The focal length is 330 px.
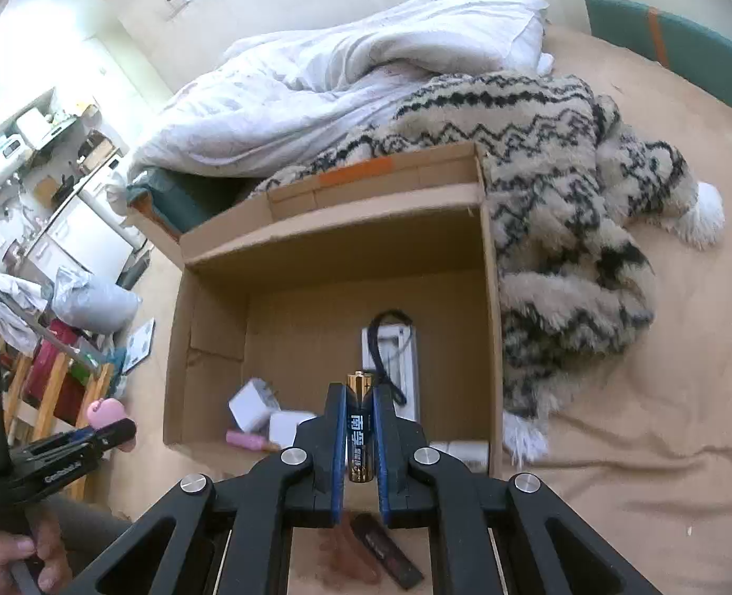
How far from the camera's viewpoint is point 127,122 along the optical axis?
2196 millimetres

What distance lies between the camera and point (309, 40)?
0.918m

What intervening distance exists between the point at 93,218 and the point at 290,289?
2784 mm

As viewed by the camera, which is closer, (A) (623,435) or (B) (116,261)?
(A) (623,435)

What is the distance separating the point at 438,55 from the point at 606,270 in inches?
21.22

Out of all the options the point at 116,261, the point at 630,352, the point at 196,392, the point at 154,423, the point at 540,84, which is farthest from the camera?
the point at 116,261

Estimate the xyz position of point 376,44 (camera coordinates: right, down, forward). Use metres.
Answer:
(0.023, -0.510, 0.505)

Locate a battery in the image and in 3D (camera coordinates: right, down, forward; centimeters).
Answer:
[360, 427], at (-0.2, 4.4, 10.5)

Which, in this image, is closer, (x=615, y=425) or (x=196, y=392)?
(x=615, y=425)

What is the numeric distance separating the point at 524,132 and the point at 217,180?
632mm

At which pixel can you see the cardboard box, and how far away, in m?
[215, 327], 0.324 m

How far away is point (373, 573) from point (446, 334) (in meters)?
0.216

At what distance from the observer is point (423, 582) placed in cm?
17.5

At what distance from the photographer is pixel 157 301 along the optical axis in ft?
5.272

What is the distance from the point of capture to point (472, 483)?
6.4 centimetres

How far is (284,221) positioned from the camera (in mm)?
389

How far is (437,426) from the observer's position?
24.8 cm

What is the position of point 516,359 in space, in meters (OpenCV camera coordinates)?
(0.119, 0.048, 0.233)

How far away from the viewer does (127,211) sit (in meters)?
0.738
